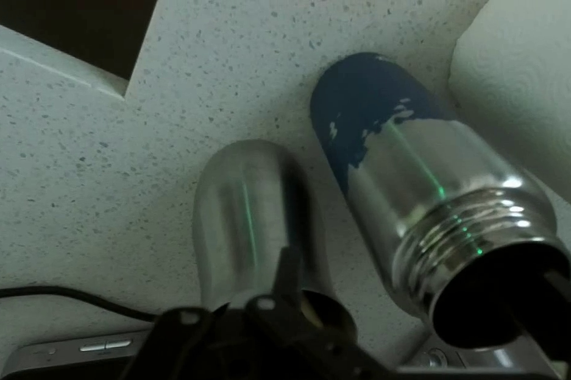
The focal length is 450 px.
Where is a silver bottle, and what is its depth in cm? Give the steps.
Position in the image: (258, 217)
Opposite edges: (197, 268), (322, 230)
Apparent size = sqrt((322 - 197)^2 + (268 - 230)^2) = 131 px
Real size: about 7.4 cm
Distance from the camera = focal length * real size / apparent size = 450 * 7.4 / 131 = 25.4 cm
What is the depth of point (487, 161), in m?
0.17
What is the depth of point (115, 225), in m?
0.34
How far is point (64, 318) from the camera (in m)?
0.37
